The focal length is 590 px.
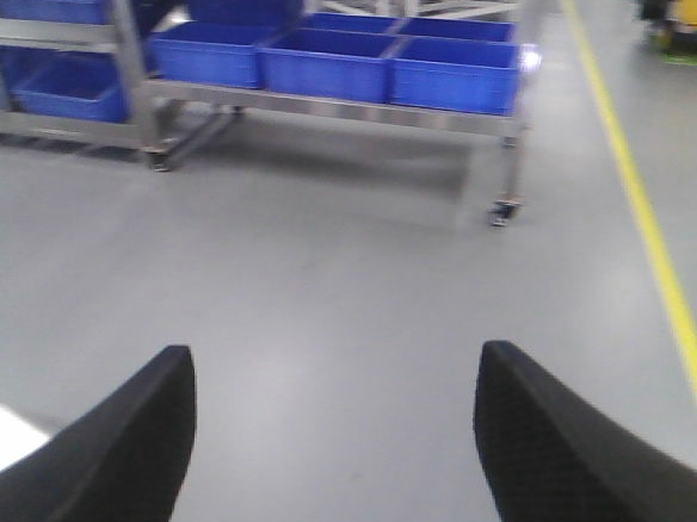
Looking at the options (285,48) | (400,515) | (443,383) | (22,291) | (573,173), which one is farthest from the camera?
(285,48)

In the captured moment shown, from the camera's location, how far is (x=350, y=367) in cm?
154.3

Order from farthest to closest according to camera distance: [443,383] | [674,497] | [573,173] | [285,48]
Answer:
[285,48], [573,173], [443,383], [674,497]

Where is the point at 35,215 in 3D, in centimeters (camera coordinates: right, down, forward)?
(-115.3, -17.0, 215.7)

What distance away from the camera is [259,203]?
2273mm

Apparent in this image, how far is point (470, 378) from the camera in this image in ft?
5.01

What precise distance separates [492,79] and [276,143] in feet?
4.65

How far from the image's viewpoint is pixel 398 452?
1.33 meters

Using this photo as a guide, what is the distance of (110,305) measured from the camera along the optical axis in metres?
1.73

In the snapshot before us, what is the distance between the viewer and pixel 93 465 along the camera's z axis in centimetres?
7.5

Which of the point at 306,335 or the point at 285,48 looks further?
the point at 285,48

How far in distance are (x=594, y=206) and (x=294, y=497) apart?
49.54 inches

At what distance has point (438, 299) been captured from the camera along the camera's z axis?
1.80 metres

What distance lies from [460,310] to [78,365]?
3.475 ft

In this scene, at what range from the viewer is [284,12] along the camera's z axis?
2.20 m

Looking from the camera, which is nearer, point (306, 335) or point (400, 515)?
point (400, 515)

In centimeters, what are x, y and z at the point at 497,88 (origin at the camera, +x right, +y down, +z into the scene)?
(39.8, -46.3, 156.9)

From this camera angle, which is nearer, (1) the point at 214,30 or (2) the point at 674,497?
(2) the point at 674,497

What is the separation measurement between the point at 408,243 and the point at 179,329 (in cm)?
83.3

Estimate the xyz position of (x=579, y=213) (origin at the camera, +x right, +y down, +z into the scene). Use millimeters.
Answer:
(707, -146, 1818)

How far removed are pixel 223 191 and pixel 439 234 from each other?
0.88m

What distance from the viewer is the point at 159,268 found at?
189.1 cm

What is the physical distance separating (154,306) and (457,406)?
90.8 cm
